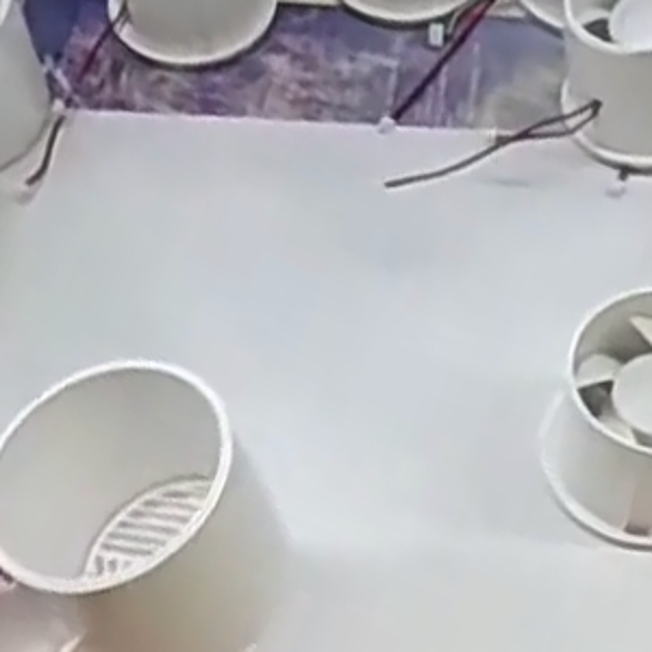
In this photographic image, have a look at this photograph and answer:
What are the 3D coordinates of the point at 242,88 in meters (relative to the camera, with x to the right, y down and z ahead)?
(-0.029, -0.083, 0.461)

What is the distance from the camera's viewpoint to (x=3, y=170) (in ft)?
1.424

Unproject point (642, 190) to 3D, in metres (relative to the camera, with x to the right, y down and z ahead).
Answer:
(0.104, -0.044, 0.422)

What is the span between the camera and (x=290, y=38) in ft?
1.537

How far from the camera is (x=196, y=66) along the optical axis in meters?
0.465

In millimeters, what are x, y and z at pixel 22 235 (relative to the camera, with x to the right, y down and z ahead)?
(-97, -28, 423)

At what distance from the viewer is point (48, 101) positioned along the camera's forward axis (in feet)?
1.470

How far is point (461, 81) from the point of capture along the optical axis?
45.1 cm

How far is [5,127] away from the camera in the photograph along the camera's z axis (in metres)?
0.429

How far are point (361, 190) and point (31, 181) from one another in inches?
4.48

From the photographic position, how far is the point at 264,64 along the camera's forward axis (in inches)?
18.32

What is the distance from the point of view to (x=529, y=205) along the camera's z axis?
41.4cm

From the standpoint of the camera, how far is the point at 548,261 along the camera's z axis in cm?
40.6
